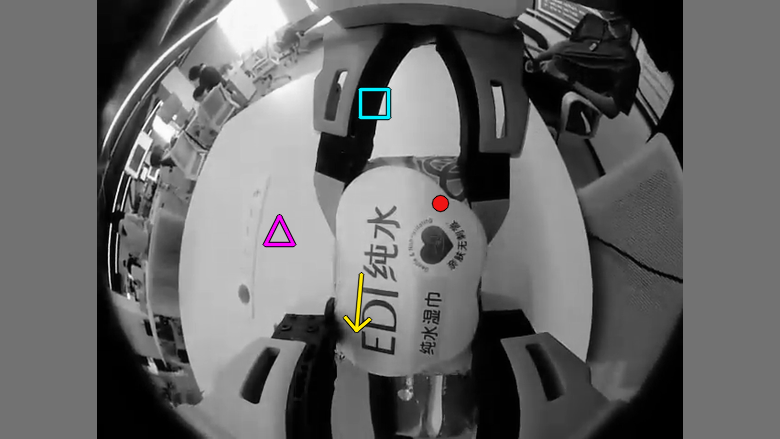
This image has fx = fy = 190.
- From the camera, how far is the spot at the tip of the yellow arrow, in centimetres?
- ~8.2 centimetres
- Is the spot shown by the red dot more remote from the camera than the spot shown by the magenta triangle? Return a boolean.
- False
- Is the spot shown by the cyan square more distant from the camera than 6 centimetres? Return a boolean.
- True
